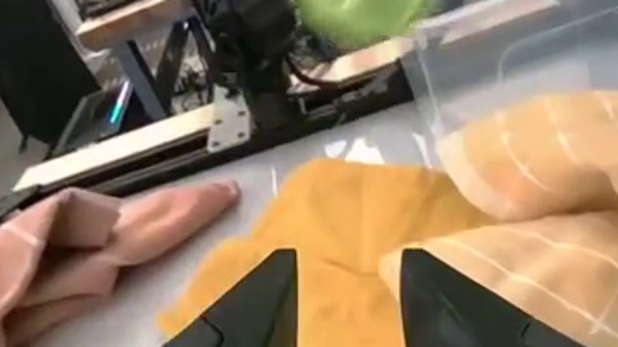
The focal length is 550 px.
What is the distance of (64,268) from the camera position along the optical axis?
0.468 metres

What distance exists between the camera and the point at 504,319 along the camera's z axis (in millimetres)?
74

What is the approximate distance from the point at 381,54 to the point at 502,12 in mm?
300

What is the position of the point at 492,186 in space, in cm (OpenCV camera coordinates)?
(11.9, 0.8, 35.4)

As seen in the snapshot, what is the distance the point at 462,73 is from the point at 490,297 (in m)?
0.338

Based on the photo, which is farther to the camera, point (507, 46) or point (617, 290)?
point (507, 46)

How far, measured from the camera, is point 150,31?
64.92 inches

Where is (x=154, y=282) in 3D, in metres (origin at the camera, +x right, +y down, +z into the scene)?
(-0.137, 0.096, 0.479)

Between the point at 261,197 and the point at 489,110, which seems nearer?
the point at 489,110

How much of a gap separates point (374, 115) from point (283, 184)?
0.142 meters

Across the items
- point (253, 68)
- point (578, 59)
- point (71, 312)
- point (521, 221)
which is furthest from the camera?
point (253, 68)

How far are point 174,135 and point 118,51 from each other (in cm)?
108.8

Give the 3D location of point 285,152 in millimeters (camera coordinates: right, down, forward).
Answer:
(-25, -23, 592)

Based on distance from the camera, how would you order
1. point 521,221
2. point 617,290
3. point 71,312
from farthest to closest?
point 71,312
point 521,221
point 617,290

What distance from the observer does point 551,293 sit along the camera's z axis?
11.04 inches

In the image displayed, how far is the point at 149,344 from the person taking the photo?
418mm

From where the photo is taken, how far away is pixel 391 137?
0.546 m

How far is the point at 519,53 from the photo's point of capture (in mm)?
391

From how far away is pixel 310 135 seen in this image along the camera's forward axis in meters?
0.602

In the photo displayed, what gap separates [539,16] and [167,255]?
0.367 meters

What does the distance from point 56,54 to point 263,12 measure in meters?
3.218

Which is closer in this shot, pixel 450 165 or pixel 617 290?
pixel 617 290

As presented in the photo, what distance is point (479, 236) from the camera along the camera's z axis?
33.3 cm
